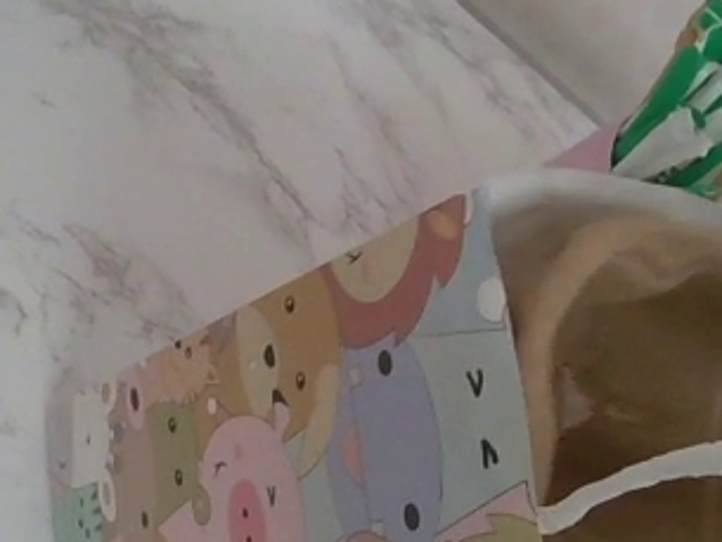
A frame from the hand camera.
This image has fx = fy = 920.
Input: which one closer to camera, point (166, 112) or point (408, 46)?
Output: Point (166, 112).
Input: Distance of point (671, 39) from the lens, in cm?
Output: 69.2 centimeters.
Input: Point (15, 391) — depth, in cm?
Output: 39.7 centimeters.
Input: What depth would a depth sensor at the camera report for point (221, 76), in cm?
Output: 52.9 centimeters.
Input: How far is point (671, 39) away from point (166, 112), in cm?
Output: 38.7 centimeters.
